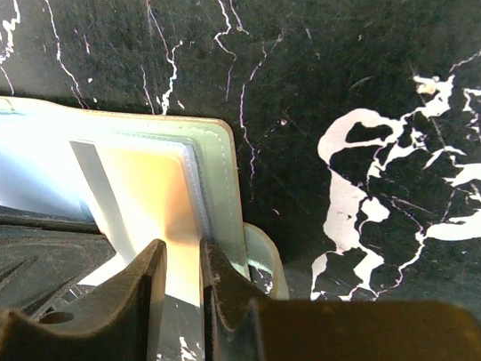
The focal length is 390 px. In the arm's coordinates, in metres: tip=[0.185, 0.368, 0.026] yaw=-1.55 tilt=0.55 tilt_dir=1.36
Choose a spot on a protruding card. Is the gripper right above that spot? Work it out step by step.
Protruding card: pixel (148, 190)
Where the gripper would land: (186, 240)
Error right in the image ≈ -0.016 m
Error up in the image ≈ 0.020 m
Image right, in the arm's axes = (cos(yaw), sin(yaw)) = (cos(-1.55), sin(-1.55)) = (0.021, -1.000)
Image up, in the arm's axes = (-sin(yaw), cos(yaw)) = (1.000, 0.021)
Move = error right * image right + error up * image up = -0.016 * (0.021, -1.000) + 0.020 * (1.000, 0.021) = (0.020, 0.016) m
New position = tip + move = (0.185, 0.368) + (0.020, 0.016) = (0.205, 0.384) m
Length of the move = sqrt(0.020^2 + 0.016^2) = 0.026 m
Lined up (within 0.02 m)? 0.026 >= 0.02, so no
